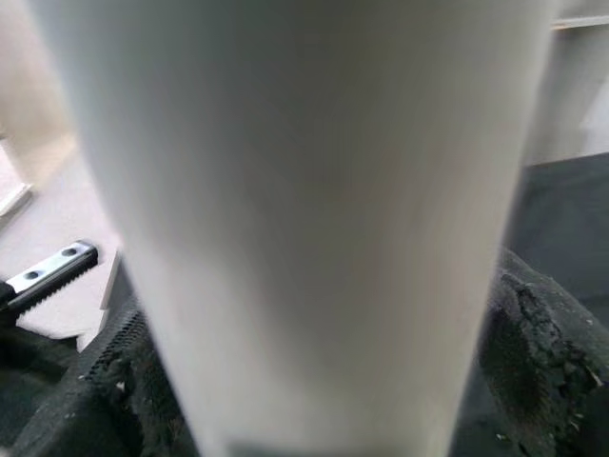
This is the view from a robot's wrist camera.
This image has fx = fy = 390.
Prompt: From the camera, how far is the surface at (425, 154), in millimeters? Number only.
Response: 42

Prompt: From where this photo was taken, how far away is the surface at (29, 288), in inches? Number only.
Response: 6.7

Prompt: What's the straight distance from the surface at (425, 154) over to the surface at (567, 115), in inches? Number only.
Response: 42.5

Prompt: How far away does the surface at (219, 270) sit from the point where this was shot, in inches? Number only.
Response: 2.1

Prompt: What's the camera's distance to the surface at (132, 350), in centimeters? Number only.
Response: 6.4

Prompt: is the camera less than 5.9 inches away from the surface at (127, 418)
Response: yes

